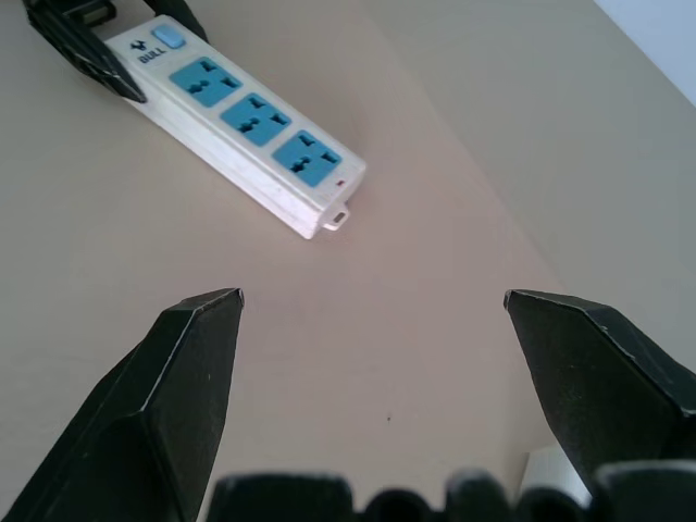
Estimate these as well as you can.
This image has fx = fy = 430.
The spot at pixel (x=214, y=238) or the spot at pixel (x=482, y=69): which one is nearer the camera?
The spot at pixel (x=214, y=238) is the nearer one.

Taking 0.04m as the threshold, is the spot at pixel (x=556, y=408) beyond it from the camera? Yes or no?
Yes

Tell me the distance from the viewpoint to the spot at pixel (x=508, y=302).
The spot at pixel (x=508, y=302) sits about 0.105m away.

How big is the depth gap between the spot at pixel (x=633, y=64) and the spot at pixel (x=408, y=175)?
About 0.189m further away.

